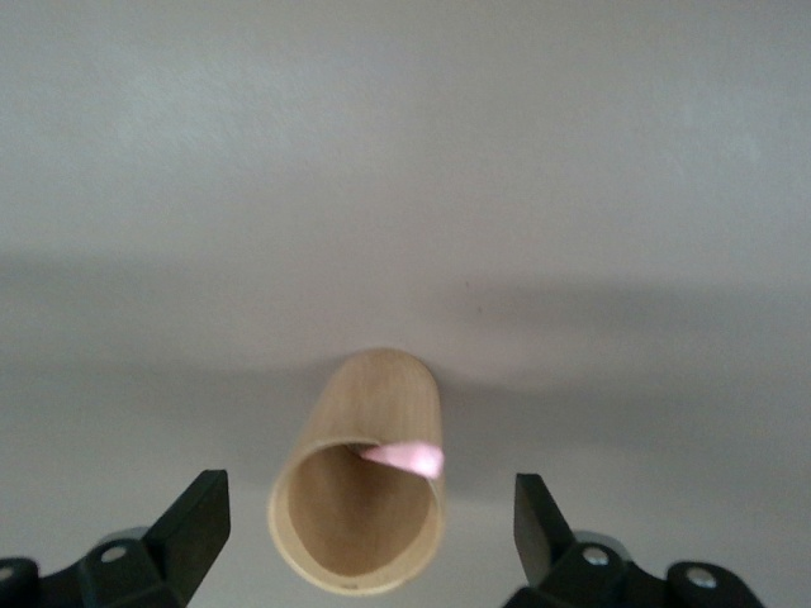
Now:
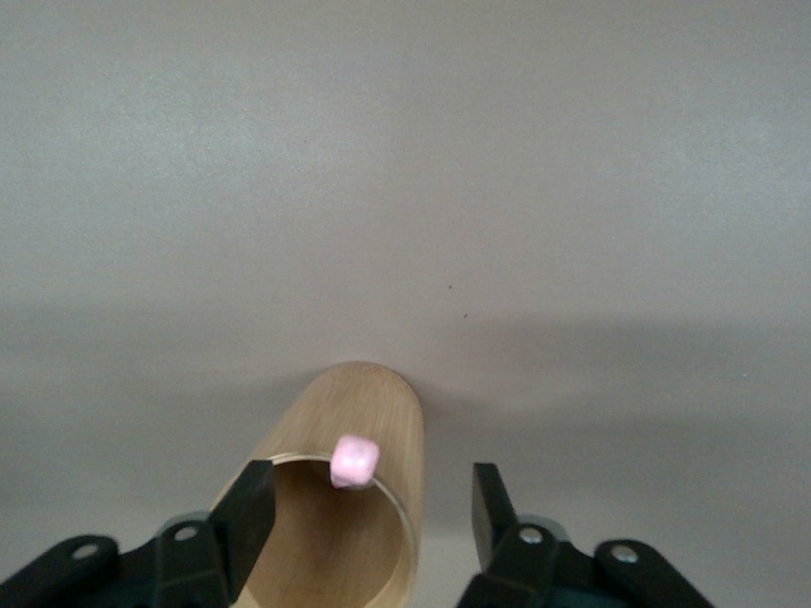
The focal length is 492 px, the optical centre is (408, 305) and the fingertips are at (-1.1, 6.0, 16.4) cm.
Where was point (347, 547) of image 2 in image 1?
[376, 510]
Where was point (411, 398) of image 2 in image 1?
[430, 381]
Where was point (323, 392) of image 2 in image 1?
[357, 378]
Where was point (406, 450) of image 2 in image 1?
[431, 432]
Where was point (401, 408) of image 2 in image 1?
[424, 393]
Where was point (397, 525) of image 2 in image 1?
[422, 495]
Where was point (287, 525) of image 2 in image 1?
[325, 489]
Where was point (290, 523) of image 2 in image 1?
[328, 488]
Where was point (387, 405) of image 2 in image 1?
[413, 391]
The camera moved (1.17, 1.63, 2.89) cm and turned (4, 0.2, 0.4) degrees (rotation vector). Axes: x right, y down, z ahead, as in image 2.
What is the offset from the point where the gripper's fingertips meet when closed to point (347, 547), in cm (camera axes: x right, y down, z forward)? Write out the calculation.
In image 1: (376, 510)
Lens distortion: small
Without the rotation = (376, 510) rotated by (-4, -0.2, -0.4) degrees = (375, 552)
Disparity in x = 375 - 347 = 28 px
Pixels from centre = 375 - 408 = -33 px
Depth = (focal length * move right - pixels from centre * move ahead) / disparity = (492 * 1.17 - (-33) * 2.89) / 28 = (575.64 - (-95.37)) / 28 = 671.01 / 28 = 24.0 cm
Right of the camera = (x - centre x) * depth / focal length = (347 - 408) * 24.0 / 492 = -3.0 cm
Down from the camera = (y - centre y) * depth / focal length = (547 - 305) * 24.0 / 492 = 11.8 cm
Offset = (right, down, depth) - fingertips = (-3.0, 11.8, 24.0) - (-1.1, 6.0, 16.4) = (-1.9, 5.8, 7.6) cm
Would closing now pinch that exact spot? no
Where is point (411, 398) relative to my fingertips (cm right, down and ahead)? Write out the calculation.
In image 1: (430, 381)
Lens distortion: small
Without the rotation = (430, 381) rotated by (-4, -0.2, -0.4) degrees = (429, 416)
Disparity in x = 429 - 411 = 18 px
Pixels from centre = 429 - 408 = 21 px
Depth = (focal length * move right - pixels from centre * move ahead) / disparity = (492 * 1.17 - 21 * 2.89) / 18 = (575.64 - 60.69) / 18 = 514.95 / 18 = 28.6 cm
Right of the camera = (x - centre x) * depth / focal length = (411 - 408) * 28.6 / 492 = 0.2 cm
Down from the camera = (y - centre y) * depth / focal length = (398 - 305) * 28.6 / 492 = 5.4 cm
Offset = (right, down, depth) - fingertips = (0.2, 5.4, 28.6) - (-1.1, 6.0, 16.4) = (1.3, -0.6, 12.2) cm
Would closing now pinch that exact spot? no
